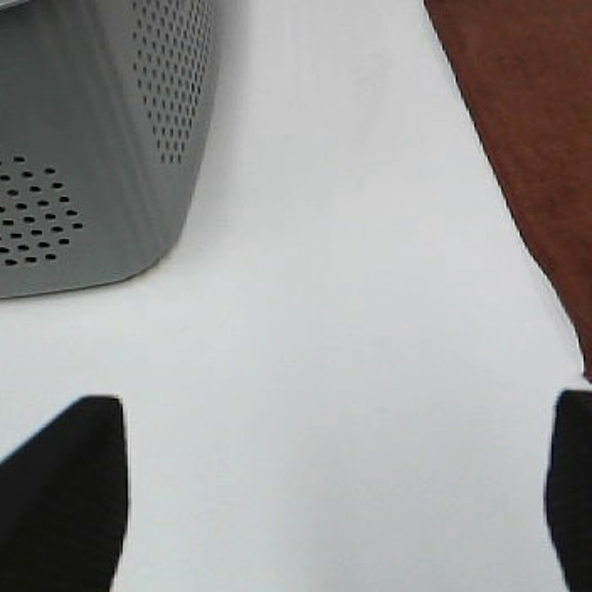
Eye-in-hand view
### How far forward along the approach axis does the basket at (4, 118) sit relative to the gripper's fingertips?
254 mm along the approach axis.

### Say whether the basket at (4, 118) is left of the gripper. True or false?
True

